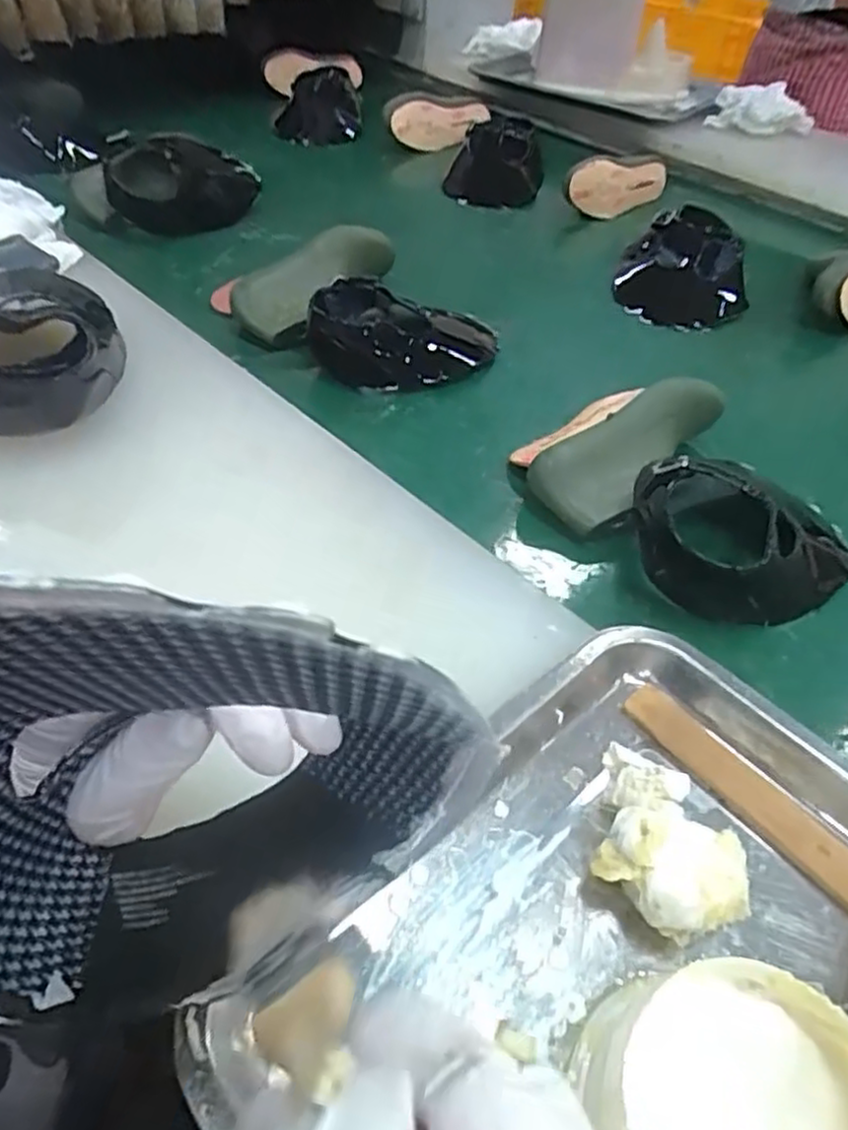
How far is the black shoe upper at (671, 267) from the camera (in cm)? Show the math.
Edge pixels: (611, 282), (745, 282)
Real span ~ 14.4 cm
Span in pixels = 745 - 611 = 134 px
Focal length ~ 720 px
Distance = focal length * real span / span in pixels = 720 * 14.4 / 134 = 77.4 cm
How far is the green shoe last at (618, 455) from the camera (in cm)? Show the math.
Edge pixels: (707, 382), (566, 527)
Real span ~ 16.0 cm
Span in pixels = sqrt((707 - 566)**2 + (527 - 382)**2) = 202 px
Distance = focal length * real span / span in pixels = 720 * 16.0 / 202 = 57.0 cm
